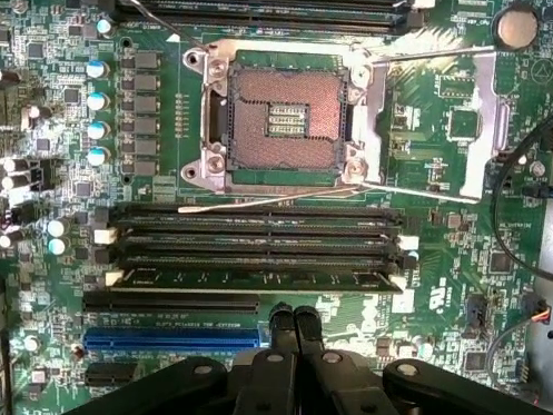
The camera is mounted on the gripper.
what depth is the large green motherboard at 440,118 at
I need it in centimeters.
22.5 cm
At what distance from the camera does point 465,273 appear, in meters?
0.242 m
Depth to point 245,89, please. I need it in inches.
8.4 in
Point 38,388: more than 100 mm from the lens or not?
yes
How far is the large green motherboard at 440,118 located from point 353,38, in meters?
0.060 m
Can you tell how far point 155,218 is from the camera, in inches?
8.7 in
